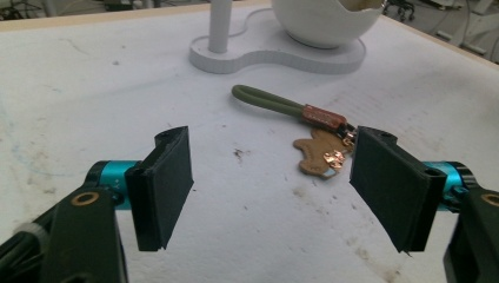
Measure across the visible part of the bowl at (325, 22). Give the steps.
Actual size ~ 10.4 cm
Edges: (281, 24), (373, 24)
Apparent size = 373 - 281 = 92 px
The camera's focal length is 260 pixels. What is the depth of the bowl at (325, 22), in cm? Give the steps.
Depth = focal length * actual size / apparent size = 260 * 10.4 / 92 = 29.4 cm
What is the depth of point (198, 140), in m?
0.191
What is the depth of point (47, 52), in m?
0.237
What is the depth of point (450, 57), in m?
0.432
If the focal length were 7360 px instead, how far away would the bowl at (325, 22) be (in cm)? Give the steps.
Depth = focal length * actual size / apparent size = 7360 * 10.4 / 92 = 832.0 cm
